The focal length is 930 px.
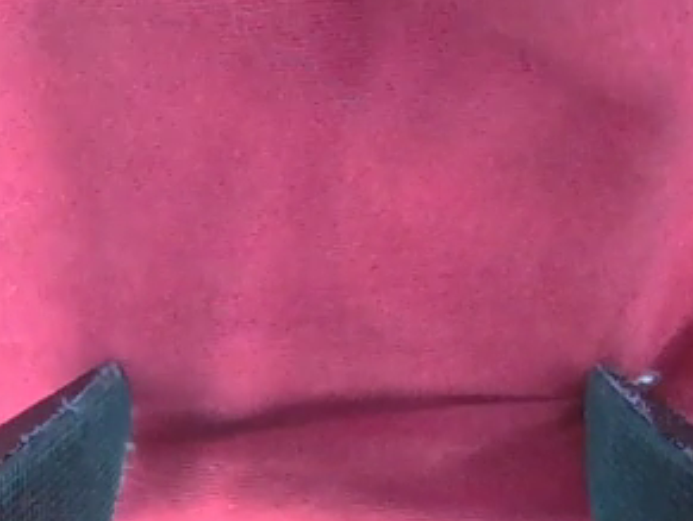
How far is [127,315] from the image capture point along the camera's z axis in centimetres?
14.4

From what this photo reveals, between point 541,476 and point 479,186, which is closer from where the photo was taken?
point 479,186

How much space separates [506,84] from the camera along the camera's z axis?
123mm

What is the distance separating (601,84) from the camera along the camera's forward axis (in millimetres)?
120

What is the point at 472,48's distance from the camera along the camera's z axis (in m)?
0.12

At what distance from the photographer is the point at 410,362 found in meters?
0.14

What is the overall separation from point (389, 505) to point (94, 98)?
0.258ft

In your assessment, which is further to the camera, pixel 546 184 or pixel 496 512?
pixel 496 512

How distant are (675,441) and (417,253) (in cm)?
4.5

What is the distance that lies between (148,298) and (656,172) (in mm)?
76

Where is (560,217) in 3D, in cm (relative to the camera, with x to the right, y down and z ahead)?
(3.0, -0.6, 13.1)

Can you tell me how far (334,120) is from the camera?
0.415 feet

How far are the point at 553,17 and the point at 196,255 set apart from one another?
0.06 m

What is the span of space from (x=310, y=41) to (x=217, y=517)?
0.259 feet

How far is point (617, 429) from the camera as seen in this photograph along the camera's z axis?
0.415ft

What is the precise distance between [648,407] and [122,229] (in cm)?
7.9

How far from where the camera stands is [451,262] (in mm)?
136

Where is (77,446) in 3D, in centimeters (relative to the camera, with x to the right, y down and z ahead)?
(-3.5, 2.5, 12.3)

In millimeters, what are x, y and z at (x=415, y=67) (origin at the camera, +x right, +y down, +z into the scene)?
(9, -25, 123)

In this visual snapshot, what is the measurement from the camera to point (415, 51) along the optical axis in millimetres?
121
